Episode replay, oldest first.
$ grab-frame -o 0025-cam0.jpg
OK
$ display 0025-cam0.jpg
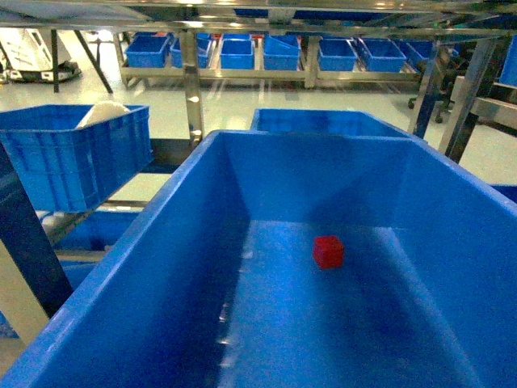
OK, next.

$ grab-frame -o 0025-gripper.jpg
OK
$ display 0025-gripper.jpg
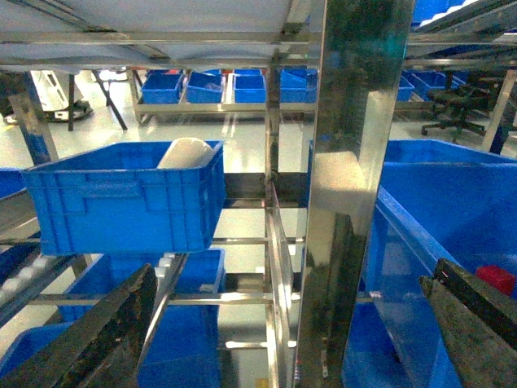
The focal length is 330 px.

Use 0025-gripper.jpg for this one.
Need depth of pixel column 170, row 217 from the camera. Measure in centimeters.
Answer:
59.4 cm
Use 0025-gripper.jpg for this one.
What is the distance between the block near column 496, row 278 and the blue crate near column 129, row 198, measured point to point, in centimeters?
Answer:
59.1 cm
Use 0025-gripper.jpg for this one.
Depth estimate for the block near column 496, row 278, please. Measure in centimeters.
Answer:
45.8 cm
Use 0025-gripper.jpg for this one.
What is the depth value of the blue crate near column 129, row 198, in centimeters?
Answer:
58.0 cm
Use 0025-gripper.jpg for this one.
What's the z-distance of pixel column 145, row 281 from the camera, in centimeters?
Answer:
9.2 cm
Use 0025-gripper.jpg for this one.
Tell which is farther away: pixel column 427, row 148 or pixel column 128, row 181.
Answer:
Pixel column 427, row 148
